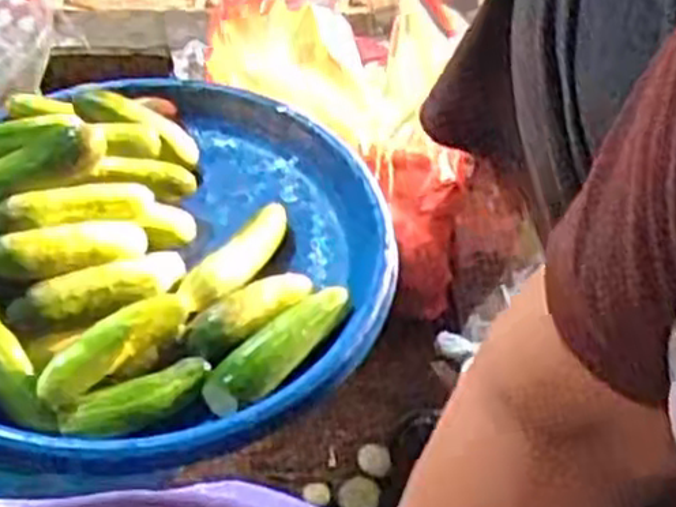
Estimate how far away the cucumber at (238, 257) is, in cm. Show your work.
Opposite edges: (185, 304), (287, 216)
Physical size ≈ 9.8 cm
Size in pixels = √((287 - 185)² + (304 - 216)²) = 135 px
Focal length ≈ 920 px
Distance from the camera = focal length × physical size / size in pixels = 920 × 9.8 / 135 = 66.8 cm
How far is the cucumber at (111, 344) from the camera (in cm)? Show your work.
Opposite edges: (35, 388), (189, 313)
Physical size ≈ 10.8 cm
Size in pixels = √((189 - 35)² + (388 - 313)²) = 171 px
Distance from the camera = focal length × physical size / size in pixels = 920 × 10.8 / 171 = 58.1 cm
